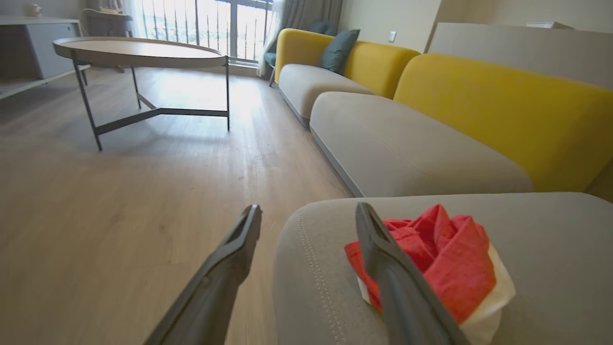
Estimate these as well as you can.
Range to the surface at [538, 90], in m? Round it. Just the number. 0.88
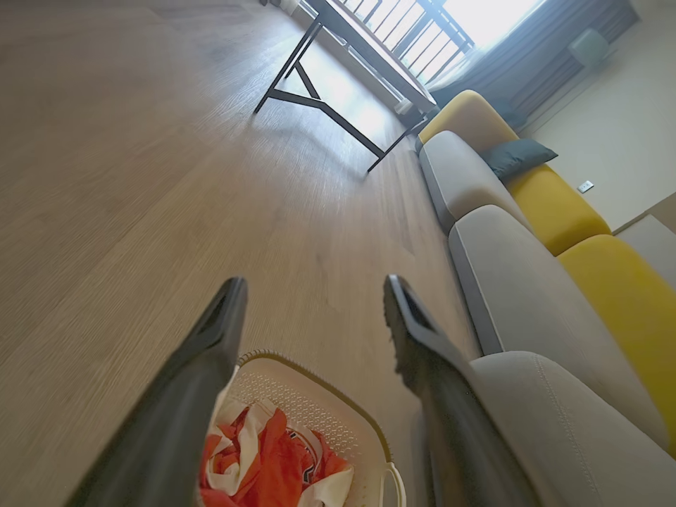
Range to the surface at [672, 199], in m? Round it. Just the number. 2.17
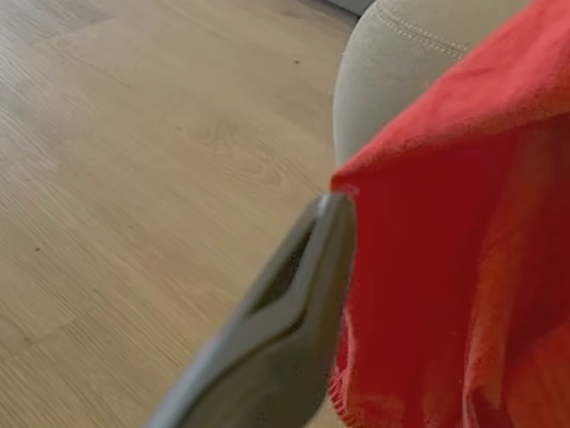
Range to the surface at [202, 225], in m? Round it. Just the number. 0.95
